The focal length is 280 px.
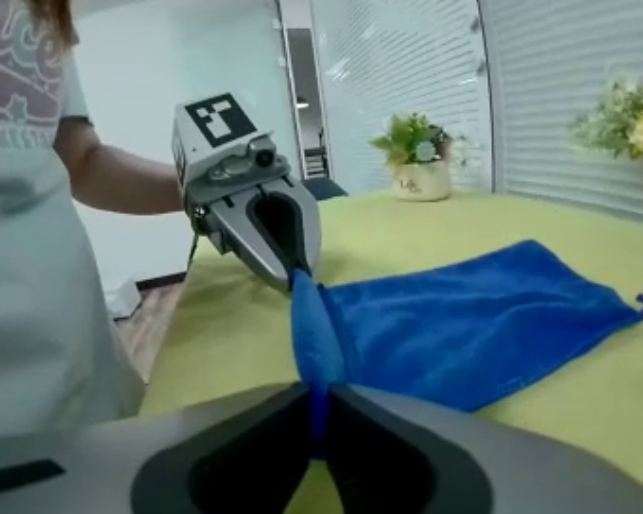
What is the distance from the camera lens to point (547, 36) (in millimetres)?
337

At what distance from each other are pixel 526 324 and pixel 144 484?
0.658 ft

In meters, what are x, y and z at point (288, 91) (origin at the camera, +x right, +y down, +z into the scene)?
(-0.278, -1.394, 2.193)

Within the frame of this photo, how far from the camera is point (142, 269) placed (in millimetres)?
2260

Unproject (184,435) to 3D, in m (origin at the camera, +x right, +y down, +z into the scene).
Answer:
(-0.035, 0.046, 0.064)

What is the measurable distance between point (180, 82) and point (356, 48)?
1.697m

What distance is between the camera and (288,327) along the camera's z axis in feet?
0.750

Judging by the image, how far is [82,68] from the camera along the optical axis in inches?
65.23

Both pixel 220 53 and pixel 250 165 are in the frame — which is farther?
pixel 220 53

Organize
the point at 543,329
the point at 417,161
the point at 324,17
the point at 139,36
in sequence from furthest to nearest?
the point at 139,36 → the point at 324,17 → the point at 417,161 → the point at 543,329

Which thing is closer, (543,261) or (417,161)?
(543,261)

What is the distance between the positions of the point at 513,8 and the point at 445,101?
27.7 centimetres

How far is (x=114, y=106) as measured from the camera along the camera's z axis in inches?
72.32

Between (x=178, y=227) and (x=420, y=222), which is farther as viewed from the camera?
(x=178, y=227)

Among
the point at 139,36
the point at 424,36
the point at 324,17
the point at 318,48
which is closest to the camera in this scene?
the point at 424,36

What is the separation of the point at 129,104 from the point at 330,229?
2397 millimetres

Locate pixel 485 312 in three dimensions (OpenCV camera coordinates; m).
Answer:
(0.106, 0.037, 0.172)

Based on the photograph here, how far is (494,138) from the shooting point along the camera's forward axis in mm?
529

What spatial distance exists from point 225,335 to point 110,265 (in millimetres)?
2619

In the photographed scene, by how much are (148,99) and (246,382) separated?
2.565 meters

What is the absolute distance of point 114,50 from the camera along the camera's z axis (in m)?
1.692

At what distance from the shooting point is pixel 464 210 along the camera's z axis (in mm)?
468

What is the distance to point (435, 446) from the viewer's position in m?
0.064
